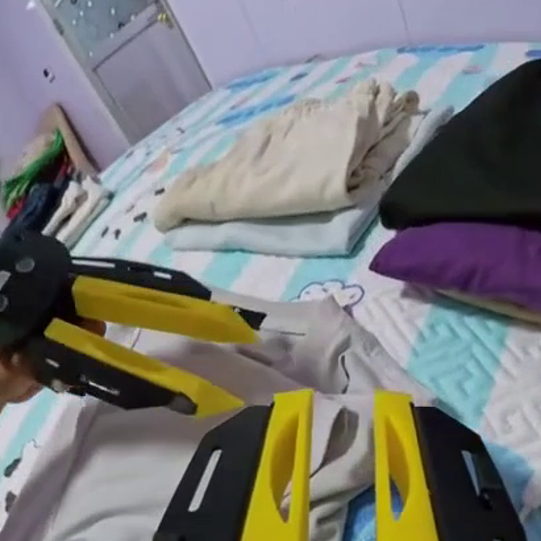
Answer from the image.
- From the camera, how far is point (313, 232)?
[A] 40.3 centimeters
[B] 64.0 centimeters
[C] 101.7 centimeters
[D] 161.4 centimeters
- [A] 40.3 centimeters
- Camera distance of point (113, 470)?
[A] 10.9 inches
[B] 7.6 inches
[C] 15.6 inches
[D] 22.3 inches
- [A] 10.9 inches
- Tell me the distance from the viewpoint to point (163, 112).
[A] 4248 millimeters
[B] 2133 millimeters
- [B] 2133 millimeters
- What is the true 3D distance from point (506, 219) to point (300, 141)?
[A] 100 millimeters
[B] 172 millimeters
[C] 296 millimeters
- [C] 296 millimeters
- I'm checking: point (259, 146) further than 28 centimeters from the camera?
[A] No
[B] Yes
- [B] Yes
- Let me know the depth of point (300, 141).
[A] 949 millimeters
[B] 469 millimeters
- [B] 469 millimeters
